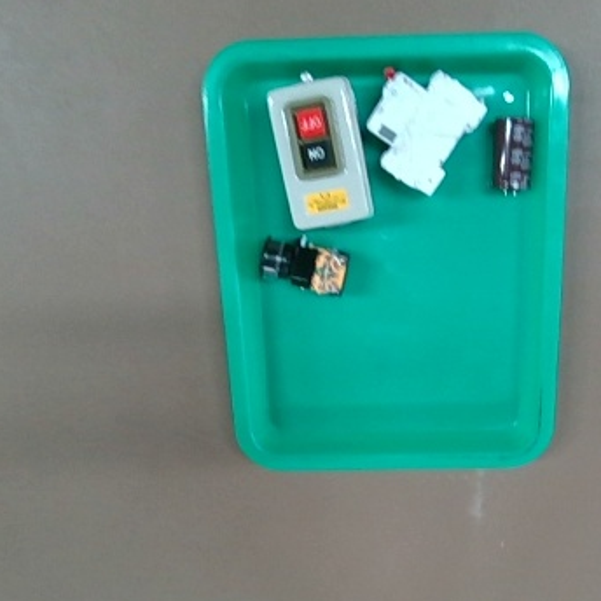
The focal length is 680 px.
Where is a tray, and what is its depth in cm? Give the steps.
Pixel: (421, 369)
Edges: (385, 38), (390, 468)
Size in pixels = sqrt((390 - 385)^2 + (468 - 38)^2) = 430 px
Real size: about 32.8 cm
Distance from the camera = focal length * real size / size in pixels = 680 * 32.8 / 430 = 51.9 cm
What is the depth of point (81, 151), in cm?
52.0
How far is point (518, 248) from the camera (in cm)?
53.5
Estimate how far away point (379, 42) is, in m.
0.475
